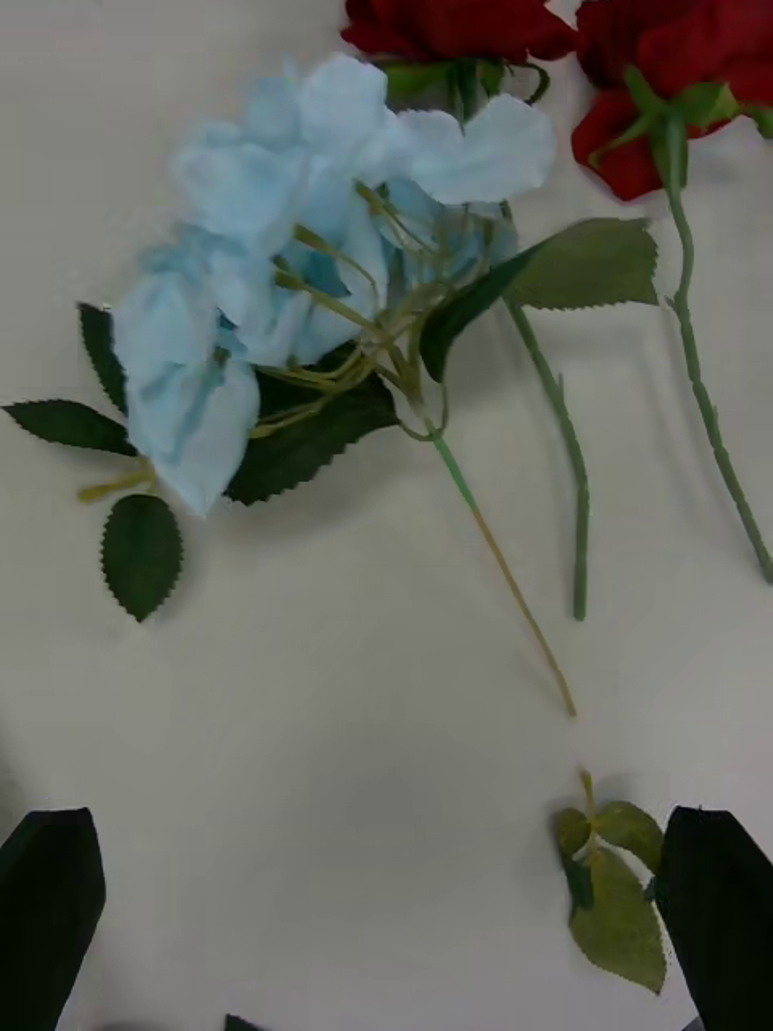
Q: Going to the red flower @ (419, 29) after the broad green leaf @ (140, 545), would the gripper head right or left?
A: right
Q: In a top-to-bottom list of what's in the photo, would the broad green leaf be placed after the red flower @ (419, 29)?
A: yes
Q: If the broad green leaf had been mistakenly moved to exactly where the red flower @ (419, 29) is, which way would it need to go back in the image, right or left?
A: left
Q: Suppose the image is a map with north at the bottom. Is the red flower @ (419, 29) north of the broad green leaf?
A: no
